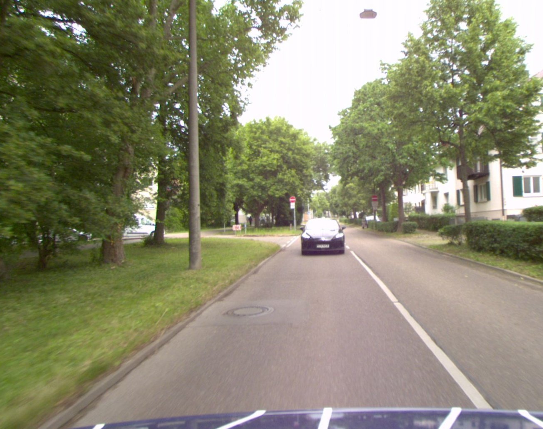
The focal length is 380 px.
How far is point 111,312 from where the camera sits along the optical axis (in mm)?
7275

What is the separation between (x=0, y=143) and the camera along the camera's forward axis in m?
6.97

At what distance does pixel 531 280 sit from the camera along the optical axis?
7947 millimetres

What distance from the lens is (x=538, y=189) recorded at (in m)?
25.8

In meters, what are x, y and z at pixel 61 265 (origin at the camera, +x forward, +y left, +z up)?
(16.22, 7.94, -1.98)

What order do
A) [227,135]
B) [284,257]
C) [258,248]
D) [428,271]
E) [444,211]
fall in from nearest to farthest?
1. [428,271]
2. [284,257]
3. [258,248]
4. [227,135]
5. [444,211]

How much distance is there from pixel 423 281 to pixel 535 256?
3186 mm

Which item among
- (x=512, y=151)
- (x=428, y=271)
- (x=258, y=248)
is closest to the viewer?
(x=428, y=271)

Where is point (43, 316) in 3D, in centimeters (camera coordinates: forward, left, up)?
(734, 388, -178)

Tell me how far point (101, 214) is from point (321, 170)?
57163 mm

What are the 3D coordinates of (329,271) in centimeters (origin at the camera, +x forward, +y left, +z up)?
(1175, -190, -178)

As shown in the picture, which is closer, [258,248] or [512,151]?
[512,151]

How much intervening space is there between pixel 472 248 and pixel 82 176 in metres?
12.4

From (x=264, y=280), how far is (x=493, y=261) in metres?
7.00

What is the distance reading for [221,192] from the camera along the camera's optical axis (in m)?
22.3

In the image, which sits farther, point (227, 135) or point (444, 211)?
point (444, 211)

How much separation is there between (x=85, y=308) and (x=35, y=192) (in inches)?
99.5

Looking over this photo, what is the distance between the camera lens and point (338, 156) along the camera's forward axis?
83.7 ft

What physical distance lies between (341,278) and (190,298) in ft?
13.1

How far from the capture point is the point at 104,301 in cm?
845

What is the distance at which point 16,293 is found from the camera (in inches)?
392

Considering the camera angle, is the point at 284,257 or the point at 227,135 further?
the point at 227,135

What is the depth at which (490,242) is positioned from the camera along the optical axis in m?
11.1
